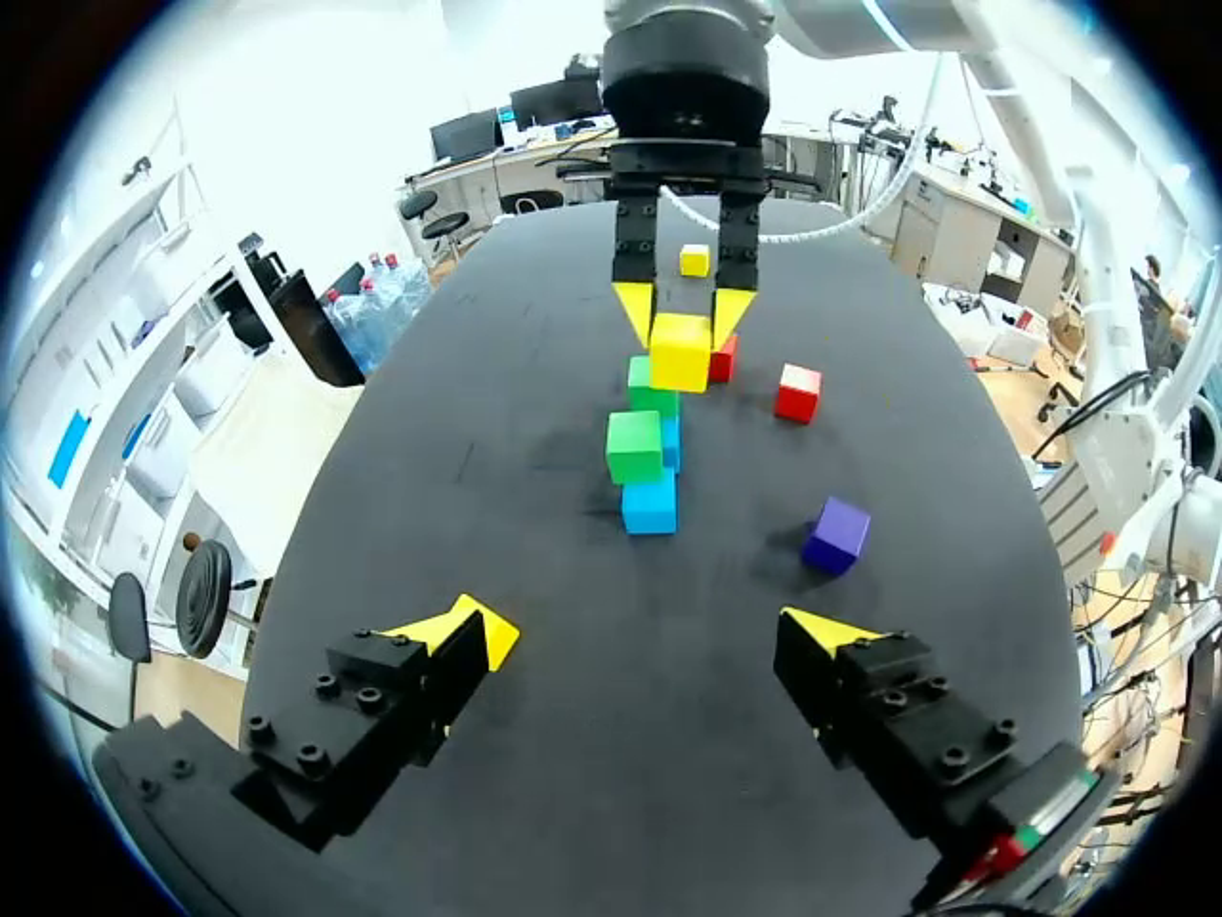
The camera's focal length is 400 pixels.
Question: For an observer opposite the camera and looking at it, does the blue cube at (646,505) appear to the left of the purple cube at (833,545)?
Answer: no

Question: To touch the blue cube at (646,505) and then the purple cube at (833,545), should the gripper travel to the left or right?
Answer: right

Question: Does dragging the red cube at (799,383) rightward take it away from the middle of the image?
Answer: yes

